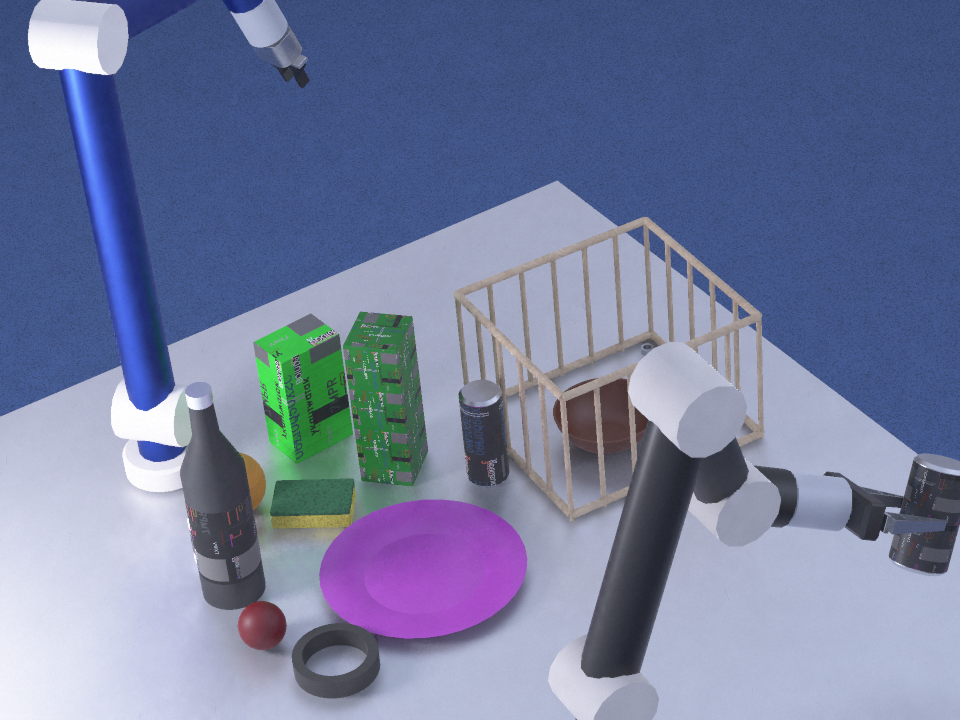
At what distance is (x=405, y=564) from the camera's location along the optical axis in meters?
3.168

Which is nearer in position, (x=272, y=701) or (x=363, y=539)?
(x=272, y=701)

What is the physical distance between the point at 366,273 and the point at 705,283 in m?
1.573

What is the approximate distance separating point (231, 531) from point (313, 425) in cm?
30.1

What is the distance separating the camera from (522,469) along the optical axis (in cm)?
329.1

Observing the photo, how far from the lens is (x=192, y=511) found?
3057 millimetres

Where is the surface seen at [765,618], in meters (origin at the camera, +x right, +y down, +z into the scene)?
(0.330, 0.298, 3.048)

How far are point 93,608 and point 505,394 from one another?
1.858ft

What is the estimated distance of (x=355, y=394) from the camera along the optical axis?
10.570 ft

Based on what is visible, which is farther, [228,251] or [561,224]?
[228,251]

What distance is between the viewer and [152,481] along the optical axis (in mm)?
3307

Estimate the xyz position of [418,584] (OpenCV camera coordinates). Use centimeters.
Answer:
(-7.3, 26.7, 313.7)

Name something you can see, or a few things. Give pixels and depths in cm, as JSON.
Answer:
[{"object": "can", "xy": [484, 433], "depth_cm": 322.2}, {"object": "box", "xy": [303, 388], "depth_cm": 329.1}]

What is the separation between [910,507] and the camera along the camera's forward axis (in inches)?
113.26

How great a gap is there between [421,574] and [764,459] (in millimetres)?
461

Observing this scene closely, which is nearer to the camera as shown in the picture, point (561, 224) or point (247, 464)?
point (247, 464)

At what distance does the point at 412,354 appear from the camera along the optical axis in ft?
10.607

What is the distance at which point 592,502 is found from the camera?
126.78 inches
